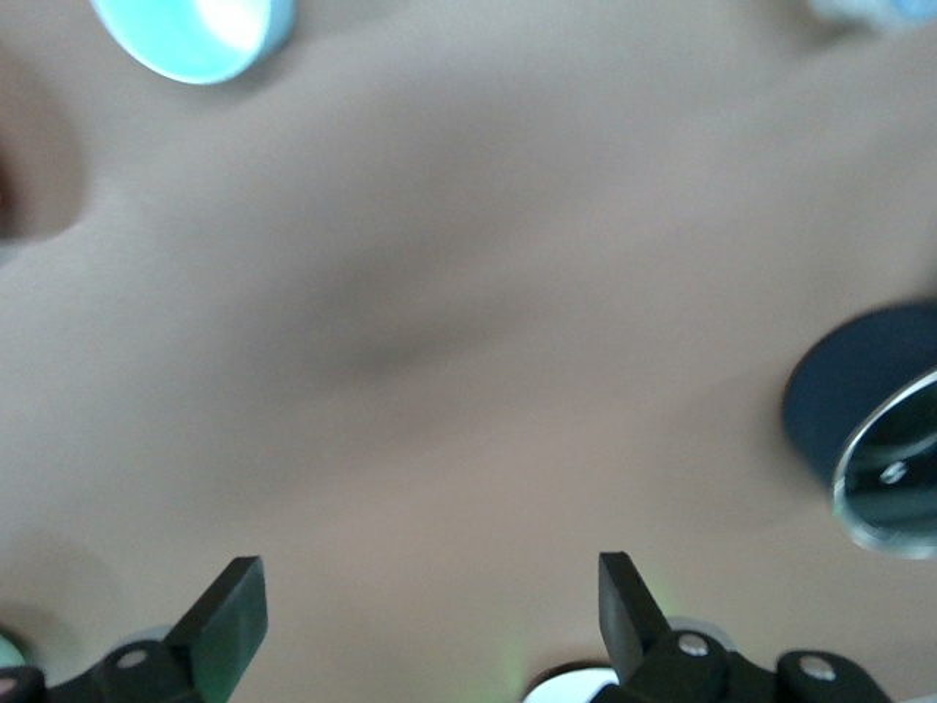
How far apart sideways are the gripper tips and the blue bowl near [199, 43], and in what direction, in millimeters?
Left by 135 millimeters.
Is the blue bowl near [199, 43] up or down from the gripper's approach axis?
Up.
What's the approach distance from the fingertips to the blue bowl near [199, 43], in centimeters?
16.7 centimeters.
